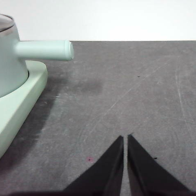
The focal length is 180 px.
Query: In the wrist view, how should the gripper be shifted to sit in line with the steamer at (x=5, y=61) (centimetres)? No need to be exact. Digits only. Use signs: + is right and up.
Result: -17, 2
Query: What's the approach-axis offset to the steamer at (x=5, y=61) from the fingertips (centimetres)? No need to be exact. Digits only.
Result: 16
